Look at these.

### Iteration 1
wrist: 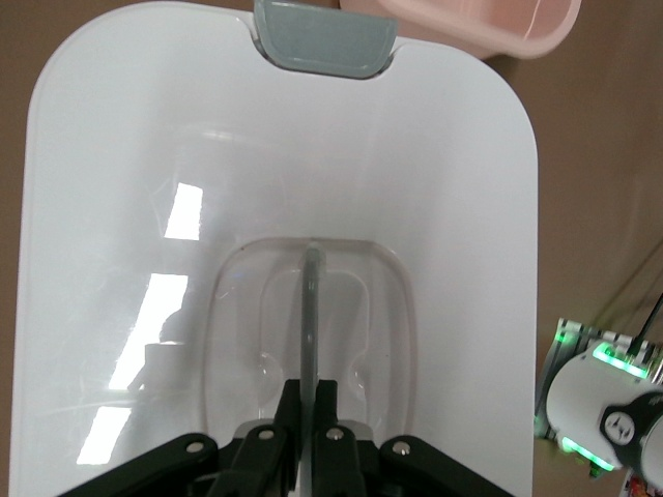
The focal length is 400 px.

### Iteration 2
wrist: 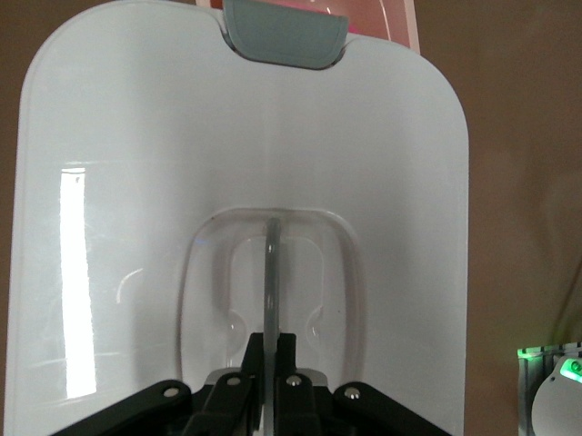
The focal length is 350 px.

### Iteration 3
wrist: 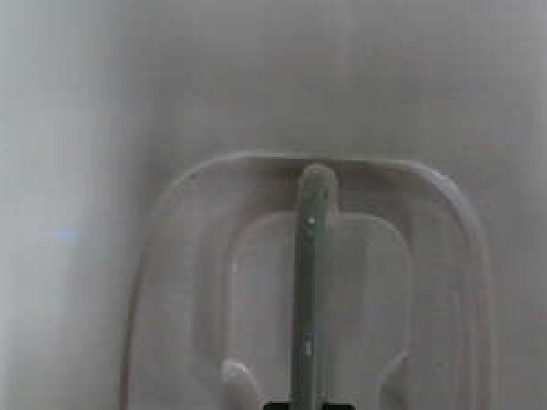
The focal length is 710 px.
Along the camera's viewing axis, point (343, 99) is 20.0 centimetres out.
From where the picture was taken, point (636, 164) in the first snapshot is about 61.3 centimetres away.
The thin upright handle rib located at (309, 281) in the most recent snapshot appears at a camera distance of 17.2 centimetres.
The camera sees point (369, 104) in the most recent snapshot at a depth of 20.0 centimetres.
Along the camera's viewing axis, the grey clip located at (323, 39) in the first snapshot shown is 17.8 centimetres out.
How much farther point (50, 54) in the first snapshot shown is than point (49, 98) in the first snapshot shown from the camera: 22.5 centimetres.
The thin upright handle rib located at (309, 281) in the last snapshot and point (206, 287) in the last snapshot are 3.6 centimetres apart.
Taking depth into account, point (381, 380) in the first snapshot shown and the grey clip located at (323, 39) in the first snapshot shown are 16.4 centimetres apart.
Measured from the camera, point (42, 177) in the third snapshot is 18.7 centimetres away.
